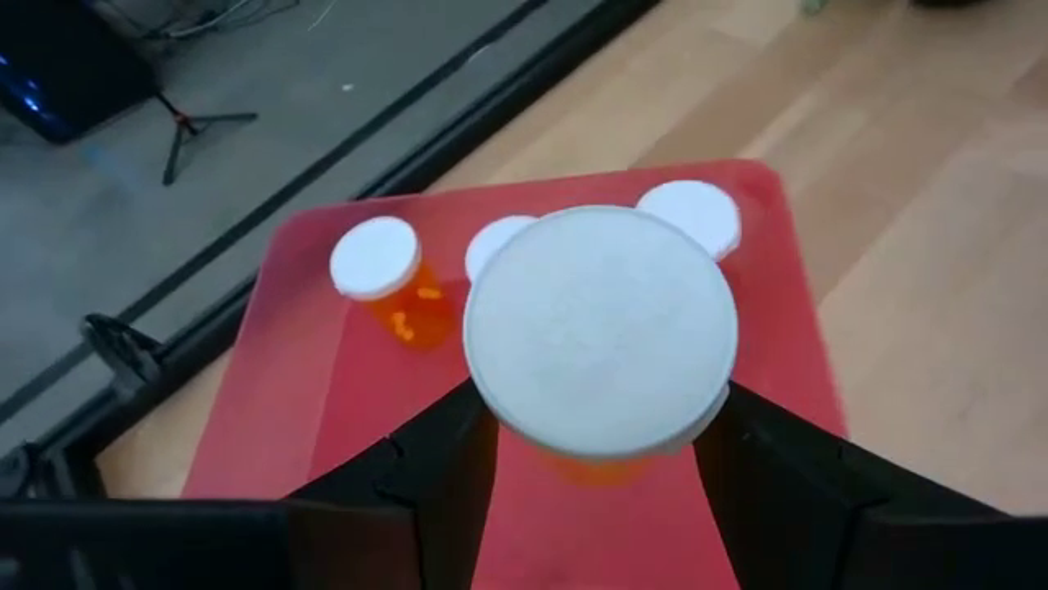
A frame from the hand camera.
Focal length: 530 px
The white cap @ column 601, row 326 is approximately 4.1cm in width.
The camera is separated from the white cap @ column 601, row 326 by 8.0cm.
